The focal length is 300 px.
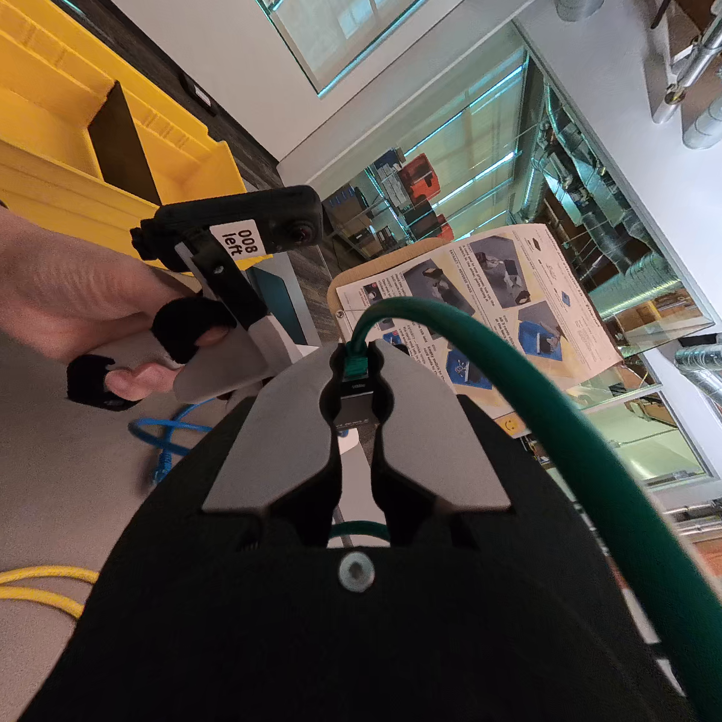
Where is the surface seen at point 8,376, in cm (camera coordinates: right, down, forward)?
(-26.5, 1.1, 22.8)

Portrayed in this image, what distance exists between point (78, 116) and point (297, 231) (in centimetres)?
37.4

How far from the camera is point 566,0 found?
2239 mm

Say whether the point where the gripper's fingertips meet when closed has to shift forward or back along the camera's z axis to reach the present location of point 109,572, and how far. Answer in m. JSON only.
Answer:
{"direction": "back", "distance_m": 0.092}

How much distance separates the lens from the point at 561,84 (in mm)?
2346

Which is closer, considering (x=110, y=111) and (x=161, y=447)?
(x=161, y=447)

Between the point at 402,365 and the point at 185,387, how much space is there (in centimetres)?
10.8

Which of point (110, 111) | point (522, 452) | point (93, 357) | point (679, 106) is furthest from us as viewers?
point (679, 106)

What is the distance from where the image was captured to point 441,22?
2579 mm

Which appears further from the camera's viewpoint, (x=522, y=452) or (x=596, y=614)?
(x=522, y=452)

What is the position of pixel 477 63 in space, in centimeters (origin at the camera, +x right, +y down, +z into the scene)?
(105.6, -269.6, 274.8)

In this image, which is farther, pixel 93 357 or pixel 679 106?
pixel 679 106

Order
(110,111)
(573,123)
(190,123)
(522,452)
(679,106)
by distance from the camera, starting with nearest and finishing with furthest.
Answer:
(522,452), (110,111), (190,123), (679,106), (573,123)

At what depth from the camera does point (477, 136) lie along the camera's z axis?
415.8 centimetres

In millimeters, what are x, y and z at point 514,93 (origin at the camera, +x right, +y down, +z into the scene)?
(1885, -3284, 3717)

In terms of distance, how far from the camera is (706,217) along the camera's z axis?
2025 millimetres

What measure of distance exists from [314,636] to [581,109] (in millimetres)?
3418

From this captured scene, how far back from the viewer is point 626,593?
380.8 centimetres

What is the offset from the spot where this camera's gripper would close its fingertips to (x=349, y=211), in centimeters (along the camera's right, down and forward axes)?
(-13.5, -176.7, 344.9)

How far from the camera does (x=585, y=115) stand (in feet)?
7.497

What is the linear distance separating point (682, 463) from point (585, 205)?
10.077 ft

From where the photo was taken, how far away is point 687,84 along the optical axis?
1821mm

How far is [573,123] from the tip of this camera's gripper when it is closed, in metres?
4.198

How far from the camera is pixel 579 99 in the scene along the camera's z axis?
230.1cm

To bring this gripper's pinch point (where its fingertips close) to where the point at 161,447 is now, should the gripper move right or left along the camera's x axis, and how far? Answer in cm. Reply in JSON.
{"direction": "left", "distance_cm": 19.4}

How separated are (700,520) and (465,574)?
5.178m

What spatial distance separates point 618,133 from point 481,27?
141.0cm
